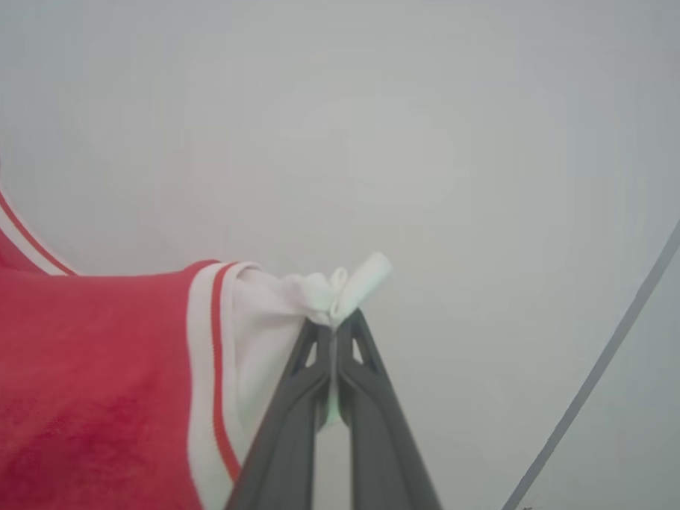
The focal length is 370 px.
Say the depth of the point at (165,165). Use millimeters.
365
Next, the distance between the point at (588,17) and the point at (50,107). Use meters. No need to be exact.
0.52
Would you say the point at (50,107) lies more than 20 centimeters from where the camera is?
Yes
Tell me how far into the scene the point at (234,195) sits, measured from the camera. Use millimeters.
377
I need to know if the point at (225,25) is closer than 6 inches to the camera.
No
